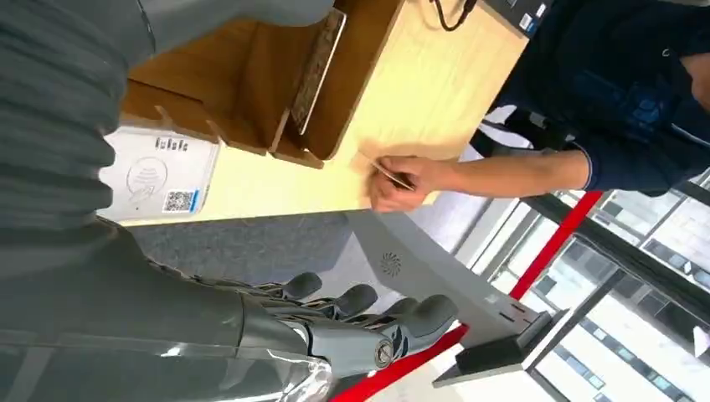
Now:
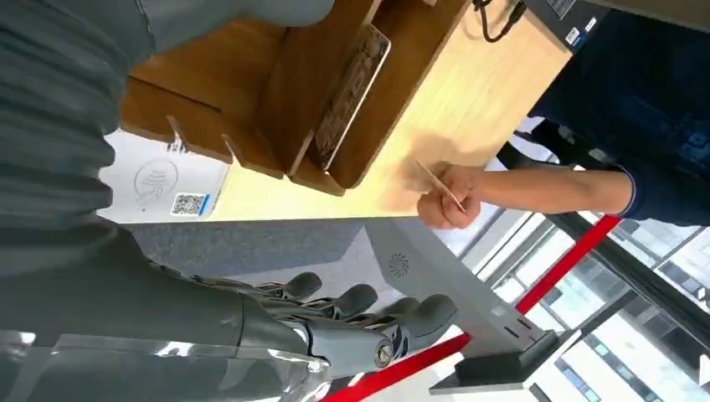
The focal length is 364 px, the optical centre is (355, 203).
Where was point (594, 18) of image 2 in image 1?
[543, 3]
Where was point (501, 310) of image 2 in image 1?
[495, 297]
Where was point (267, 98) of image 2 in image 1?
[245, 87]
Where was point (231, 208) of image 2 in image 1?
[221, 203]
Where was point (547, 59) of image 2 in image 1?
[505, 45]
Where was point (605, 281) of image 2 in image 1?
[596, 266]
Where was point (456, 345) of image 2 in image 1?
[455, 337]
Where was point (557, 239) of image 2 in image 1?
[544, 227]
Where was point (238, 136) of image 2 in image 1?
[221, 121]
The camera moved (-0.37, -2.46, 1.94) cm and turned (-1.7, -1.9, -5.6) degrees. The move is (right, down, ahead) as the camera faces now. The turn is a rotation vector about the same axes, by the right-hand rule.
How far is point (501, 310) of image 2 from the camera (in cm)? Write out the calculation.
Match in image 1: (495, 297)
Lens distortion: small
Without the rotation = (495, 297) rotated by (1.7, 1.9, 5.6) degrees = (498, 301)
Disparity in y = 301 - 310 = -9 px, too small to triangulate
Depth ≈ 114.6 cm
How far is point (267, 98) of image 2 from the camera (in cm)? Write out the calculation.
Match in image 1: (245, 87)
Lens distortion: small
Without the rotation = (245, 87) rotated by (1.7, 1.9, 5.6) degrees = (269, 66)
Disparity in y = 66 - 98 = -32 px
Pixels from centre = 66 - 203 = -137 px
Depth = (focal length × move down - pixels from centre × move ahead) / disparity = (364 × (-2.46) - (-137) × 1.94) / (-32) = (-895.44 - (-265.78)) / (-32) = -629.66 / (-32) = 19.7 cm
